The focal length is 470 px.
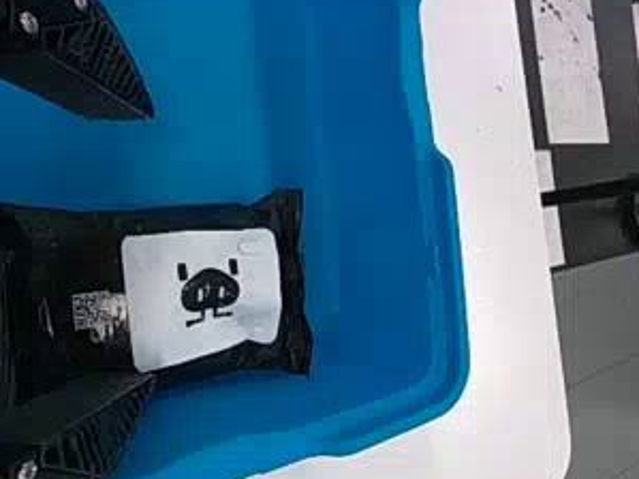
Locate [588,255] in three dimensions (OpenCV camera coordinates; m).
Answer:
(1.002, 0.060, 1.714)

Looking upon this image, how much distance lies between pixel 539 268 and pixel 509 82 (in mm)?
148

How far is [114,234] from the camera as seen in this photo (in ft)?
0.582

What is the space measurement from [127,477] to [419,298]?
0.459ft

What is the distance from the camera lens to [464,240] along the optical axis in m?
0.325

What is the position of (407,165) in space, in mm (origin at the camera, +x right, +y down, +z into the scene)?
(42, -35, 222)

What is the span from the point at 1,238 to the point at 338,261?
156 millimetres

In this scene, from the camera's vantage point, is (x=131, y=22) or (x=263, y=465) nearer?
(x=263, y=465)

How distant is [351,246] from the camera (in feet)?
0.822

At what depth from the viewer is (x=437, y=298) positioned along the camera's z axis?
0.216 meters

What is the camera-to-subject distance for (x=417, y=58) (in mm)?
225

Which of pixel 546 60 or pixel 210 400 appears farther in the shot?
pixel 546 60

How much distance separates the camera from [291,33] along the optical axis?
0.836ft

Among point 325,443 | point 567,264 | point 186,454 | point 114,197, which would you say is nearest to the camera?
point 186,454

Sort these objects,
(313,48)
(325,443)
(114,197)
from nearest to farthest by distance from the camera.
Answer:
(325,443), (114,197), (313,48)

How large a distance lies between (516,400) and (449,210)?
201 millimetres

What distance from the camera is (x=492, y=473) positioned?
0.323 meters

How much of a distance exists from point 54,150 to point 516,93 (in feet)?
1.072

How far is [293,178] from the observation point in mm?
254

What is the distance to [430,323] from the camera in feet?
0.705

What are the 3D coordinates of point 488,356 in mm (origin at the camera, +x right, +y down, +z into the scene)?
(120, 83, 329)

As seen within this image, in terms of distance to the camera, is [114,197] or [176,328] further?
[114,197]

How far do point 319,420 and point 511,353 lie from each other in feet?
0.706
